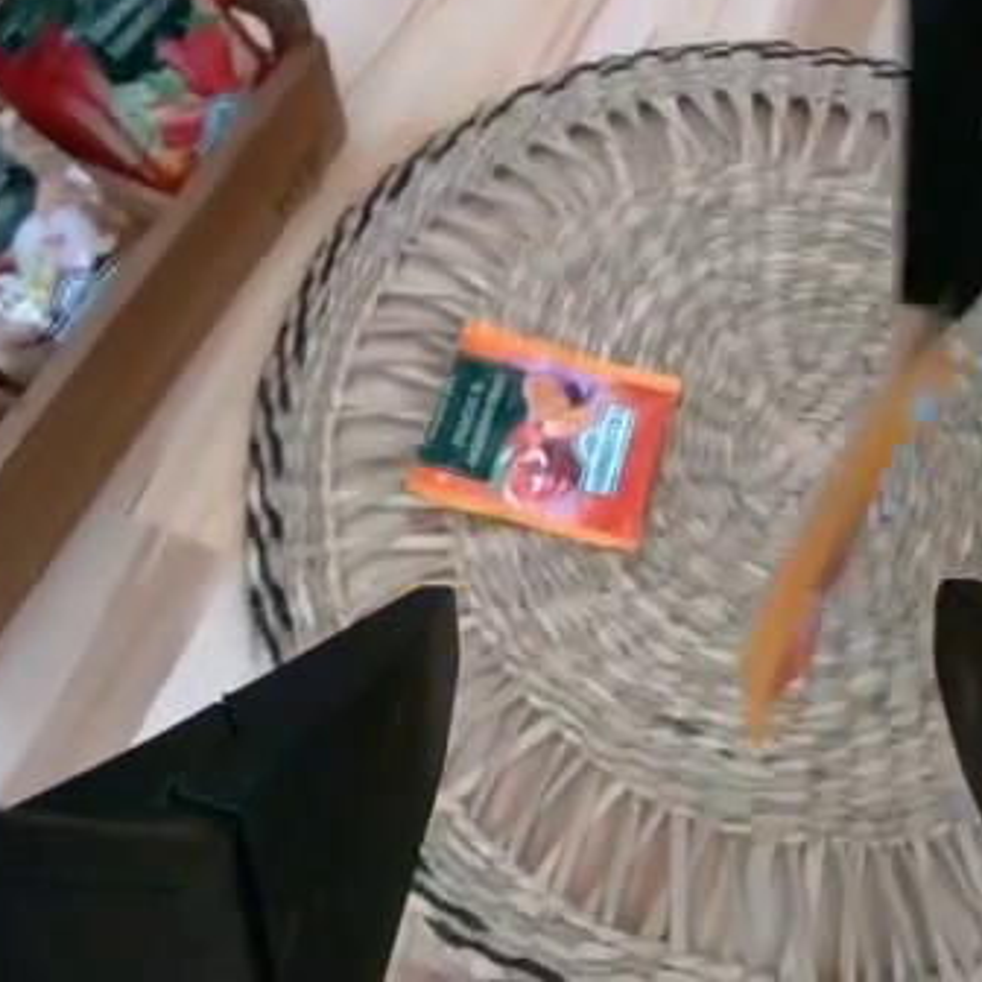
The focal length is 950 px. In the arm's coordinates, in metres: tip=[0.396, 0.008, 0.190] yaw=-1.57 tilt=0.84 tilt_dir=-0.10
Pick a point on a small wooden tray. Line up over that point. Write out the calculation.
Small wooden tray: pixel (30, 457)
Going straight down, the gripper lands at: (583, 833)
Gap right in the image ≈ -0.162 m
Gap up in the image ≈ 0.091 m
Image right, in the arm's axes = (cos(yaw), sin(yaw)) = (cos(-1.57), sin(-1.57)) = (0.001, -1.000)
Image up, in the arm's axes = (-sin(yaw), cos(yaw)) = (1.000, 0.001)
Move = gap right × image right + gap up × image up = -0.162 × (0.001, -1.000) + 0.091 × (1.000, 0.001) = (0.091, 0.162) m
Target = tip + move = (0.396, 0.008) + (0.091, 0.162) = (0.487, 0.170) m
Length of the move = √(0.091² + 0.162²) = 0.186 m
Lined up to begin with (within 0.02 m)? 0.186 ≥ 0.02, so no
